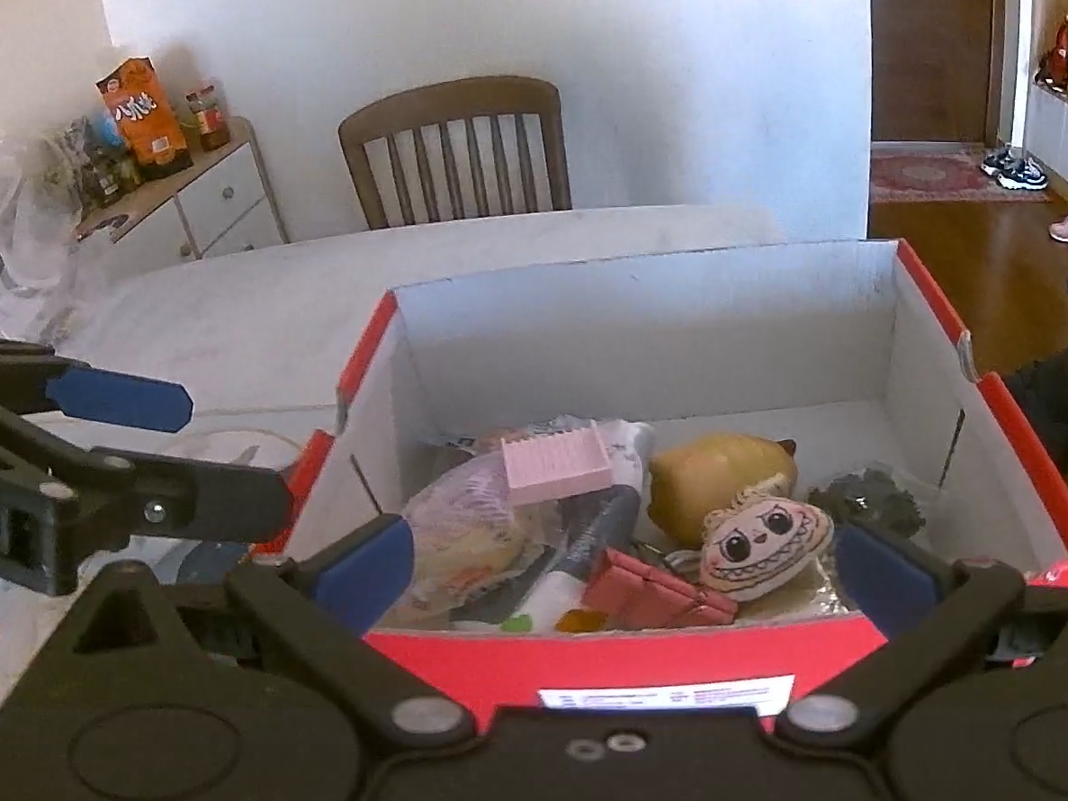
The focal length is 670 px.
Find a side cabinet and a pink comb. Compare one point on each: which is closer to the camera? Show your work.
Side cabinet: at (210, 201), depth ≈ 110.6 cm
Pink comb: at (557, 466), depth ≈ 27.7 cm
Depths: 27.7 < 110.6
Closer: pink comb
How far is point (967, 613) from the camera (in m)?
0.07
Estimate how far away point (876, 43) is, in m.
2.48
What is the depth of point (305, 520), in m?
0.23
